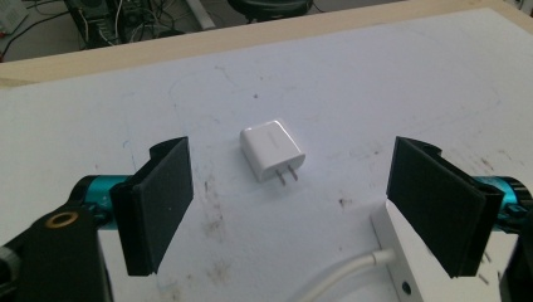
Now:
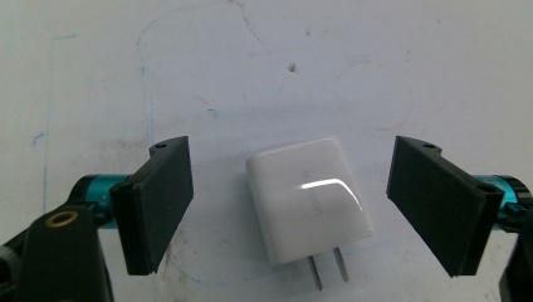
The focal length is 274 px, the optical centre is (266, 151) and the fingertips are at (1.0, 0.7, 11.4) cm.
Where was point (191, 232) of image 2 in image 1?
[216, 175]
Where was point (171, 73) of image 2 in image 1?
[191, 105]
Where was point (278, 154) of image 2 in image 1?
[255, 128]
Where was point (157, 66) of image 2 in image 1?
[182, 103]
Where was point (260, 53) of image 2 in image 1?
[237, 91]
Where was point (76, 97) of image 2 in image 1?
[141, 122]
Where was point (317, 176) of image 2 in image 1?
[275, 136]
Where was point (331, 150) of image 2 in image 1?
[279, 125]
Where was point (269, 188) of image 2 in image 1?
[253, 142]
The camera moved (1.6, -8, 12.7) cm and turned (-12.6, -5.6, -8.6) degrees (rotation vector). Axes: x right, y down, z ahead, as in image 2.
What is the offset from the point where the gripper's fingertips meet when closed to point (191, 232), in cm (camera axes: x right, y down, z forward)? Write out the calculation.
Match in image 1: (216, 175)
Lens distortion: small
Corrected for the turn = (216, 175) rotated by (12.6, 5.6, 8.6) degrees = (245, 109)
Disparity in y = 109 - 232 = -123 px
Pixels from centre = 109 - 151 = -42 px
Depth = (focal length * move down - pixels from centre * move ahead) / disparity = (274 * (-8) - (-42) * 12.7) / (-123) = (-2192 - (-533.4)) / (-123) = -1658.6 / (-123) = 13.5 cm
Right of the camera = (x - centre x) * depth / focal length = (191 - 266) * 13.5 / 274 = -3.7 cm
Down from the camera = (y - centre y) * depth / focal length = (232 - 151) * 13.5 / 274 = 4.0 cm
Offset = (right, down, depth) - fingertips = (-3.7, 4.0, 13.5) - (1.0, 0.7, 11.4) = (-4.7, 3.3, 2.1) cm
Would the fingertips close on that exact spot? no
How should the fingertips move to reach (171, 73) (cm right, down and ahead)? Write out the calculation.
Match in image 1: (191, 105)
Lens distortion: small
Corrected for the turn = (191, 105) rotated by (12.6, 5.6, 8.6) degrees = (228, 32)
Disparity in x = 228 - 171 = 57 px
Pixels from centre = 228 - 266 = -38 px
Depth = (focal length * move right - pixels from centre * move ahead) / disparity = (274 * 1.6 - (-38) * 12.7) / 57 = (438.4 - (-482.6)) / 57 = 921 / 57 = 16.2 cm
Right of the camera = (x - centre x) * depth / focal length = (171 - 266) * 16.2 / 274 = -5.6 cm
Down from the camera = (y - centre y) * depth / focal length = (73 - 151) * 16.2 / 274 = -4.6 cm
Offset = (right, down, depth) - fingertips = (-5.6, -4.6, 16.2) - (1.0, 0.7, 11.4) = (-6.6, -5.3, 4.8) cm
Would the fingertips close on that exact spot? no
